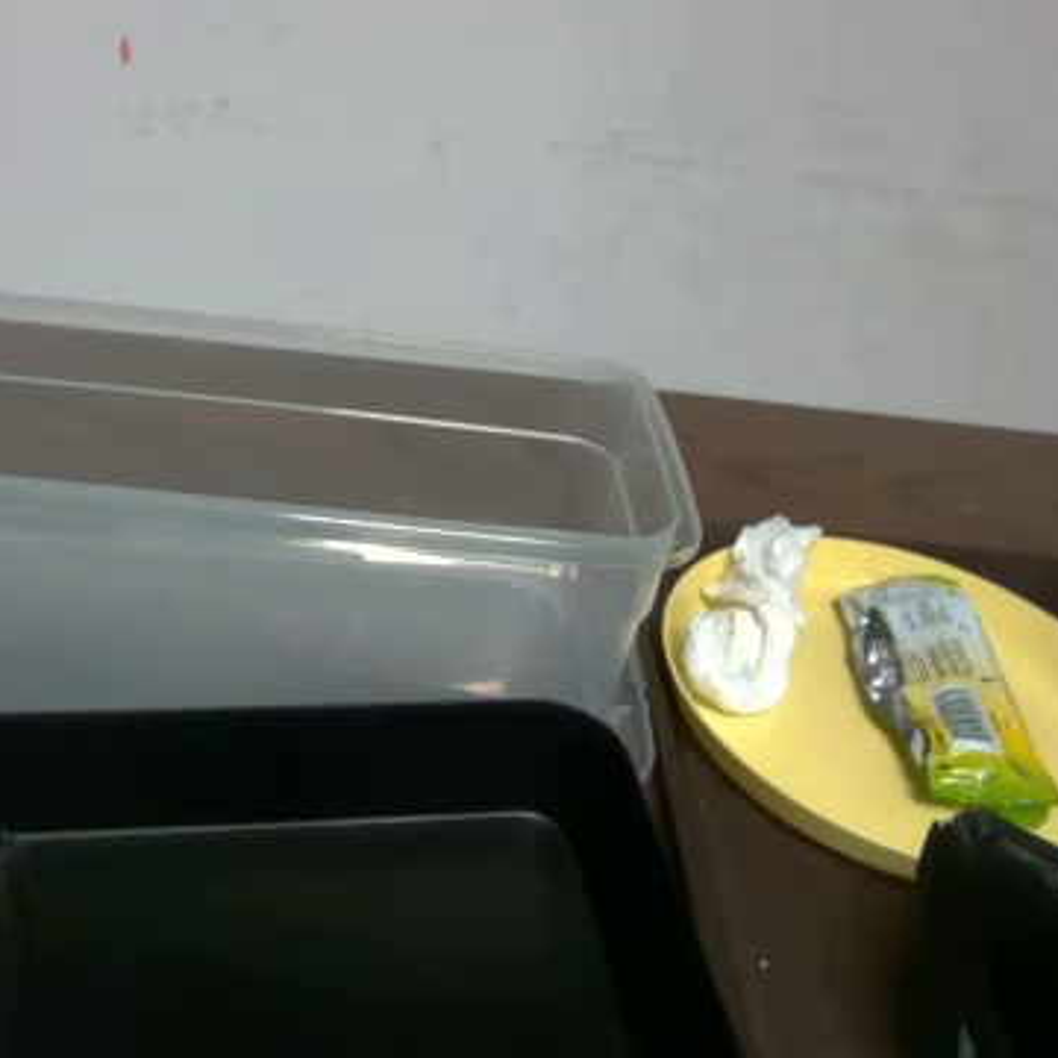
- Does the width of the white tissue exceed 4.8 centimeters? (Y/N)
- N
